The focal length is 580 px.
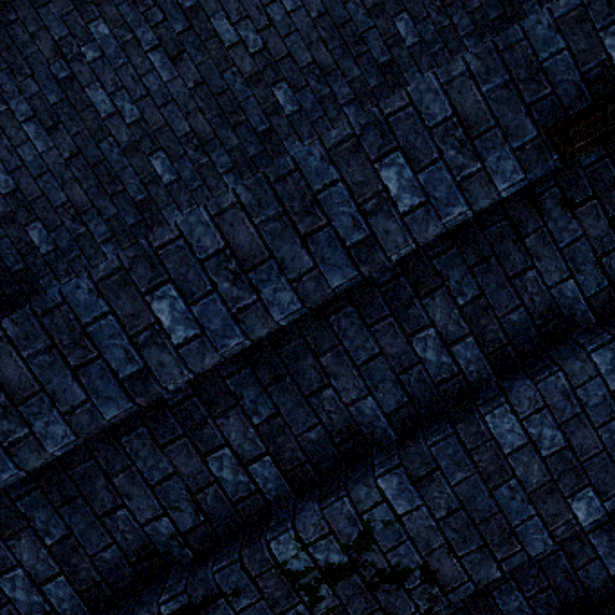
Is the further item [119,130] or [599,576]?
[119,130]

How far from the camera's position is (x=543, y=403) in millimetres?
3479

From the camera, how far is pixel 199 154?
644cm

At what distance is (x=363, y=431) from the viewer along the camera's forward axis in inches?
154

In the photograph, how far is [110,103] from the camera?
636 centimetres

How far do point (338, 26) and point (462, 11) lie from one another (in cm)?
140

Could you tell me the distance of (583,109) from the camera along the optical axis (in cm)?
291

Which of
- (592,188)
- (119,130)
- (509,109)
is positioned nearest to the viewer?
(509,109)

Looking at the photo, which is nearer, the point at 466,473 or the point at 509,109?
the point at 509,109

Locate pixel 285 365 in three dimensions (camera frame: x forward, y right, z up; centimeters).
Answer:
(383, -11, -33)

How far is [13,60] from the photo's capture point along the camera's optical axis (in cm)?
631

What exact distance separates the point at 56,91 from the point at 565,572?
6490 millimetres

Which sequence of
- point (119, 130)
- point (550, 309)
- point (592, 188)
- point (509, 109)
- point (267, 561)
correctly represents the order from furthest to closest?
point (119, 130) → point (267, 561) → point (550, 309) → point (592, 188) → point (509, 109)

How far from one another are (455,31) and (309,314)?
407 centimetres

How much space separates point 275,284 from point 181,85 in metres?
3.86

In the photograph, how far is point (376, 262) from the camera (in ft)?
10.9

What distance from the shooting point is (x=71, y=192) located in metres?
6.66

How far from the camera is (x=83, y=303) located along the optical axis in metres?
3.50

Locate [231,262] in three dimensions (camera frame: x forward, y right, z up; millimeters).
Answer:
(3372, -414, 279)

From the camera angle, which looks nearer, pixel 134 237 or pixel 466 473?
pixel 466 473

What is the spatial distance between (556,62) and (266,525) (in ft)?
10.9

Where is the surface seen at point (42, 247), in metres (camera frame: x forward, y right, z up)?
(6.86, -2.88, 0.73)

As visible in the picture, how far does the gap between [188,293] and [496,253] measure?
1.87 meters
